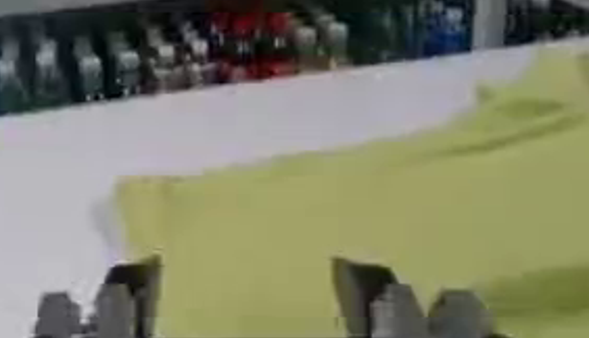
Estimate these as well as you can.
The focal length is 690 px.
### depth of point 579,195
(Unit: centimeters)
43.7 centimeters

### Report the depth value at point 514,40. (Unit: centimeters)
148.9 centimeters

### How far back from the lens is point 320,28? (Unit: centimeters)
143.1 centimeters

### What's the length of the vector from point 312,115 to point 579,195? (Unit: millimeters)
194 millimeters

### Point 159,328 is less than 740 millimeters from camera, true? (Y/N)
Y

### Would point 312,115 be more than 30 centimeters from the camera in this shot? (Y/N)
Y

